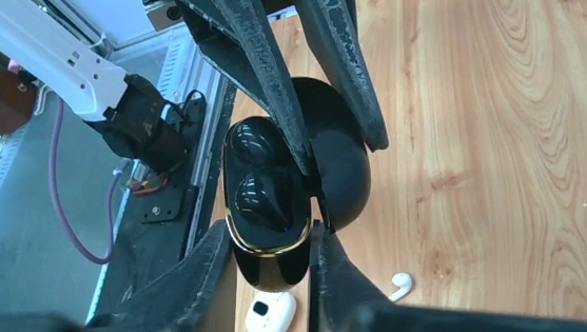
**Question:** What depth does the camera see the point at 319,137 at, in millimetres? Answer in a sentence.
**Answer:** The distance between the lens and the point at 319,137 is 113 mm.

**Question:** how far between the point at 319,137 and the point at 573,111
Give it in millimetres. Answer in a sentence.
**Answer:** The vector from the point at 319,137 to the point at 573,111 has a length of 417 mm.

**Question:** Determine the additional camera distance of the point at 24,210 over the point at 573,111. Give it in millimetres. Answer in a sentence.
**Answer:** The depth of the point at 24,210 exceeds that of the point at 573,111 by 320 mm.

